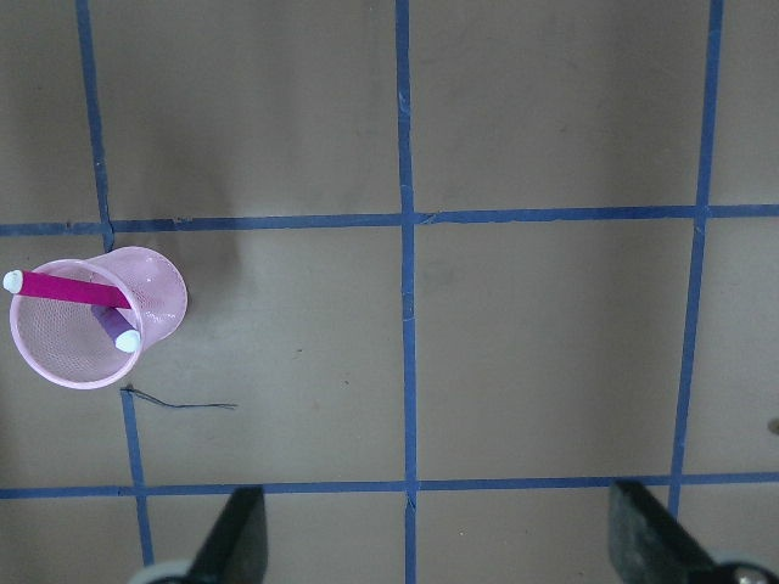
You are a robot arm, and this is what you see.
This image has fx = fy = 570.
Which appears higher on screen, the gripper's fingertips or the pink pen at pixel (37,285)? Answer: the pink pen at pixel (37,285)
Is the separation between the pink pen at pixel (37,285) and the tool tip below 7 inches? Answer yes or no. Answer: no
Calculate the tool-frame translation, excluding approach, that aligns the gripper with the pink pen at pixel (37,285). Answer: 9.4 inches left, 1.6 inches up
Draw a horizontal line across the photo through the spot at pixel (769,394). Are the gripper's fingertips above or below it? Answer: below
